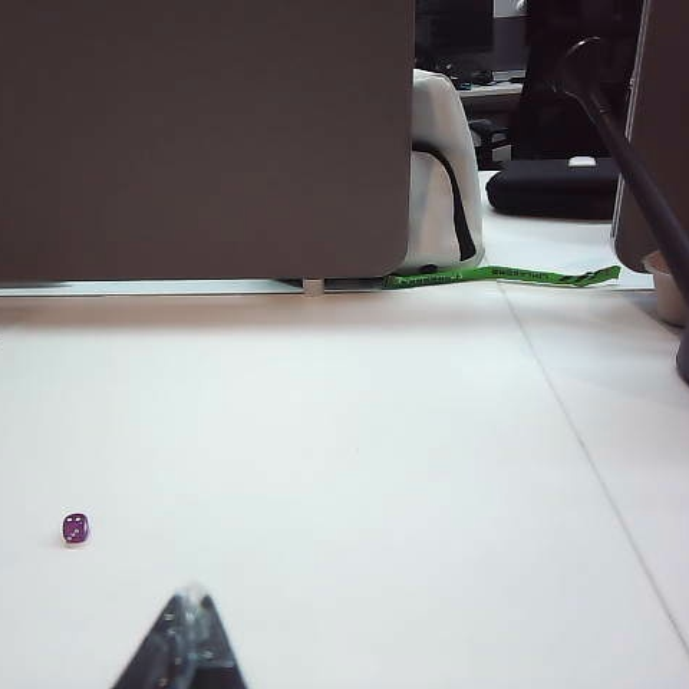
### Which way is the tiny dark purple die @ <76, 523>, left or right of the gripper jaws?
Pretty sure it's left.

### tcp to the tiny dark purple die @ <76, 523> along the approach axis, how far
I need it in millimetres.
198 millimetres.

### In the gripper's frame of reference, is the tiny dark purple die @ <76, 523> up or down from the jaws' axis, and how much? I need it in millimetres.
The gripper should go 199 millimetres down.

